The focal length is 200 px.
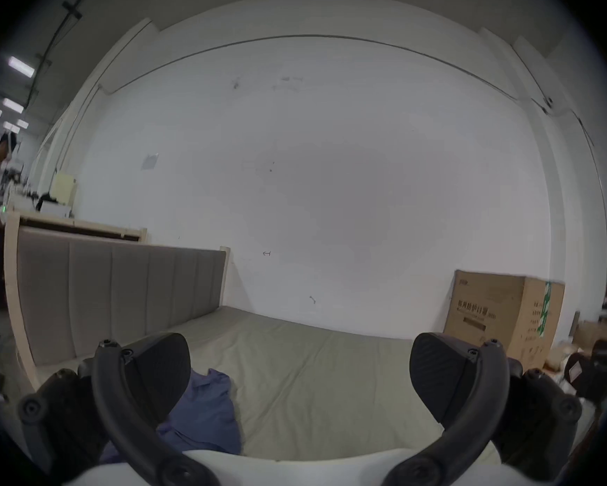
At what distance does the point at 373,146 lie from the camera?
1.195 m

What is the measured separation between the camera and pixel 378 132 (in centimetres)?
119.7

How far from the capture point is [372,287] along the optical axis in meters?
1.141

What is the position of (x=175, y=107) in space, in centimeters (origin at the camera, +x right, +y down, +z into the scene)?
(-132.7, -141.4, 146.3)

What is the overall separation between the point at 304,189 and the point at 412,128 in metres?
0.942

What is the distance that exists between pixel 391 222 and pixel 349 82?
3.938 feet

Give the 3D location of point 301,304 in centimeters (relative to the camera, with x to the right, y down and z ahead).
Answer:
(-1.4, 38.1, 118.5)

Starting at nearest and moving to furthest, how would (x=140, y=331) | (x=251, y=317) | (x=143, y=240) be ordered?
(x=140, y=331), (x=251, y=317), (x=143, y=240)

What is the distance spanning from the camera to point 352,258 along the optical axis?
1.168 m

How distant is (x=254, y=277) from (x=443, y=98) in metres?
2.136

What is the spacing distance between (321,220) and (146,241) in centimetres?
147.6

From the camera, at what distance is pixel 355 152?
120.9 centimetres

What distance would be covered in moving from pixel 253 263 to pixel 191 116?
4.978 feet

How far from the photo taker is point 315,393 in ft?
1.663

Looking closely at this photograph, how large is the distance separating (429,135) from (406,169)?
401 mm

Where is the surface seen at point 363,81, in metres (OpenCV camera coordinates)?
(0.503, -1.335, 1.245)

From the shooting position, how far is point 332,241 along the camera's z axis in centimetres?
119.0

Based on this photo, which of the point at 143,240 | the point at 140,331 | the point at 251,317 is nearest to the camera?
the point at 140,331

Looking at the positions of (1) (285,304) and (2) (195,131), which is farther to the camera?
(2) (195,131)

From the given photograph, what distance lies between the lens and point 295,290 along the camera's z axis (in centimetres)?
119.6

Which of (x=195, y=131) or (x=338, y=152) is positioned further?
(x=195, y=131)

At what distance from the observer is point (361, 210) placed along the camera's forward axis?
46.49 inches

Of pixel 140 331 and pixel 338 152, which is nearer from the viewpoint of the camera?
pixel 140 331
